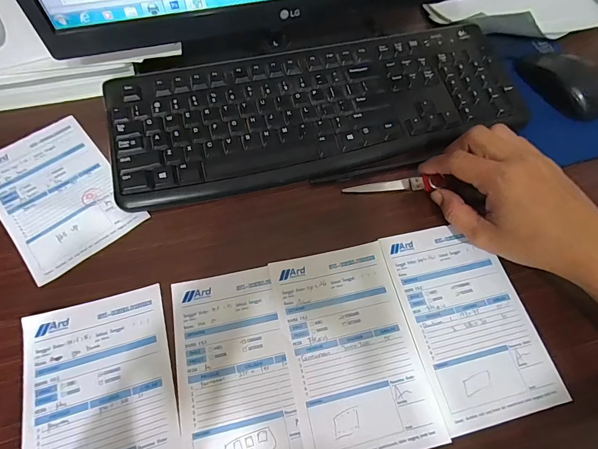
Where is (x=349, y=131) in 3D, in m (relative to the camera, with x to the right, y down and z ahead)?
(0.051, -0.095, 0.357)

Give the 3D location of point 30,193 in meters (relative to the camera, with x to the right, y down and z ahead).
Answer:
(-0.258, -0.030, 0.335)

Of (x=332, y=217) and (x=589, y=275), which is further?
(x=332, y=217)

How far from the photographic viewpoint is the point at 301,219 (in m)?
0.343

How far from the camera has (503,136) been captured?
0.958 feet

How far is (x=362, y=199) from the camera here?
0.344m

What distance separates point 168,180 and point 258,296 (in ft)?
0.450

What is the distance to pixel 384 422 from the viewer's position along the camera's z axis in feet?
0.855

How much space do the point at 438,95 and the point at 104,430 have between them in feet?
1.418

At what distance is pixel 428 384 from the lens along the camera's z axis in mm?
272

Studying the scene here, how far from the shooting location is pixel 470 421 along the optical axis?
264 mm

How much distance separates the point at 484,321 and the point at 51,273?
373 mm

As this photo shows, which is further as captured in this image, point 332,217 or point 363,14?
point 363,14

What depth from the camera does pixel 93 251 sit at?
313 millimetres

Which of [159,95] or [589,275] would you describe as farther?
[159,95]

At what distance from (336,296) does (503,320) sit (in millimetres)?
143

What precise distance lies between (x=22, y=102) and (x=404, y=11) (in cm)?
44.4

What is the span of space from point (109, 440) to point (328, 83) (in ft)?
1.216

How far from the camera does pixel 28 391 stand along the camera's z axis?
0.852 ft

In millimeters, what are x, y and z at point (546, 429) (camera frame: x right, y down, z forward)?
(244, 201, 343)

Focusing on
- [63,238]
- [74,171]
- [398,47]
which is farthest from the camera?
[398,47]

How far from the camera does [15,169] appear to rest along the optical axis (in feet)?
1.140

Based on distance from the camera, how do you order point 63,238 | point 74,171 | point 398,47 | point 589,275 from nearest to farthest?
point 589,275 < point 63,238 < point 74,171 < point 398,47
